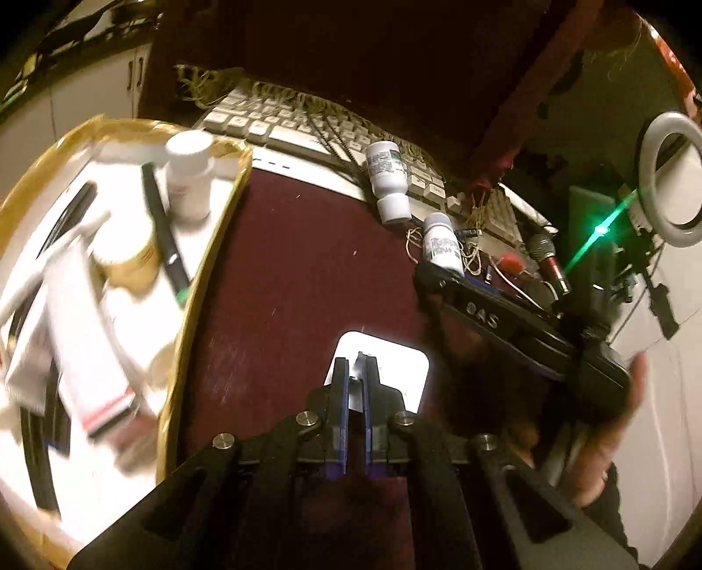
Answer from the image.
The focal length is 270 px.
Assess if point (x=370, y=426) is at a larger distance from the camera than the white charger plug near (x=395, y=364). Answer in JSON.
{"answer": false}

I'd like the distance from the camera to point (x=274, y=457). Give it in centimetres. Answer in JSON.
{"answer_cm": 6.1}

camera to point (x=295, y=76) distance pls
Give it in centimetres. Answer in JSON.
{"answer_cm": 23.4}

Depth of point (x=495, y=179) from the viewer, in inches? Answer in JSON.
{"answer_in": 10.4}

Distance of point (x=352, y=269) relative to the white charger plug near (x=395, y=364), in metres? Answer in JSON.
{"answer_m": 0.084}

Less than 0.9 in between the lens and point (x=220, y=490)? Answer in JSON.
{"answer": false}

